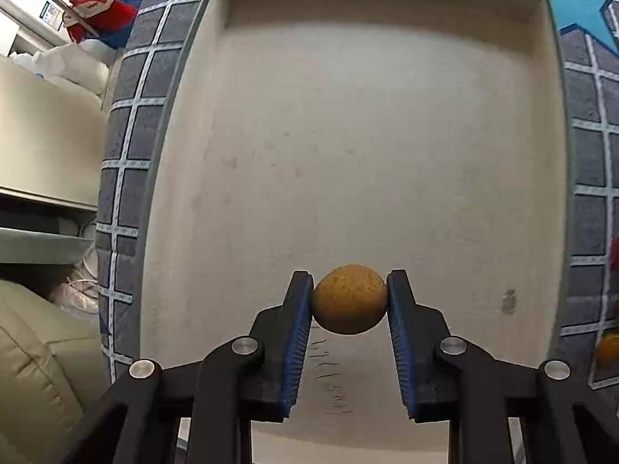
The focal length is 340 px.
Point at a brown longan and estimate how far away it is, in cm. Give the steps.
Position in the image: (349, 298)
Edge pixels: (349, 264), (349, 335)
Size in the image = 335 − 264 = 71 px
True size ≈ 2.3 cm
Depth = focal length × true size / size in the image = 340 × 2.3 / 71 = 11.0 cm
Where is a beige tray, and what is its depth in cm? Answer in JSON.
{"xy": [357, 123], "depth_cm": 18.1}
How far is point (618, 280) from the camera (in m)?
0.162
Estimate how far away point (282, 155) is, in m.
0.181
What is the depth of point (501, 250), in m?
0.168
